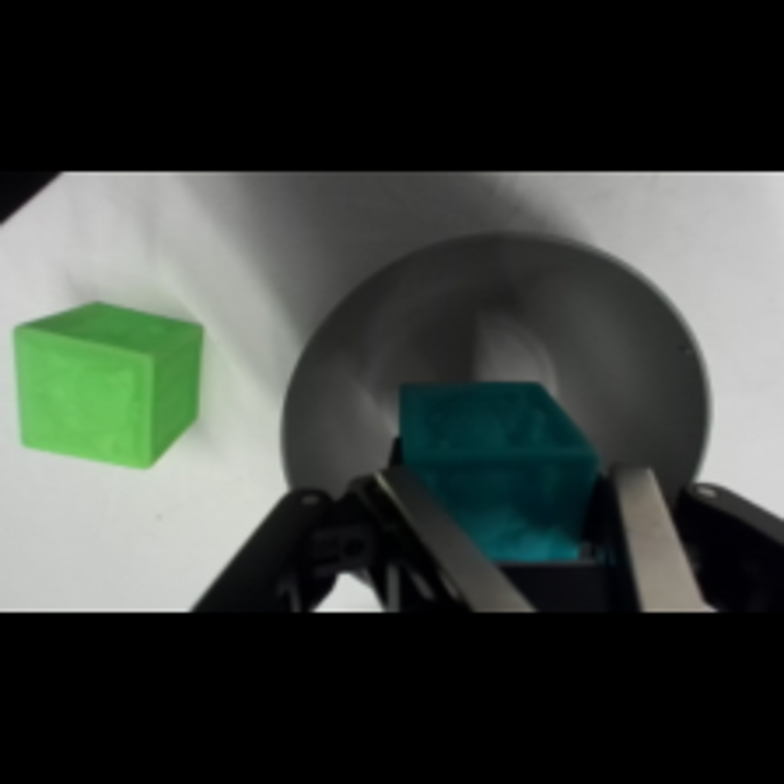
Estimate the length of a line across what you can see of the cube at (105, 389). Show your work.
Real span ≈ 7.7 cm
Edge pixels: (101, 461), (110, 304)
Span in pixels = sqrt((110 - 101)^2 + (461 - 304)^2) = 157 px
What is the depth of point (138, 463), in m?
0.19
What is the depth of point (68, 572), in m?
0.28
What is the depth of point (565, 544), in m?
0.12
